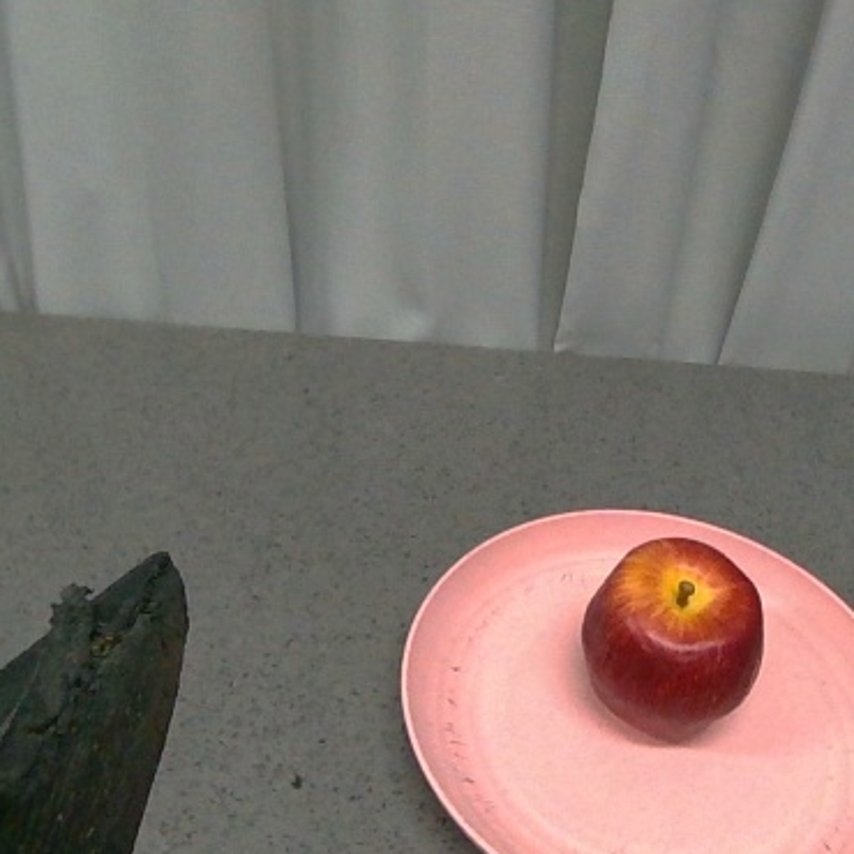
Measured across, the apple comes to 7 centimetres.
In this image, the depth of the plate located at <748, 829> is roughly 38 centimetres.
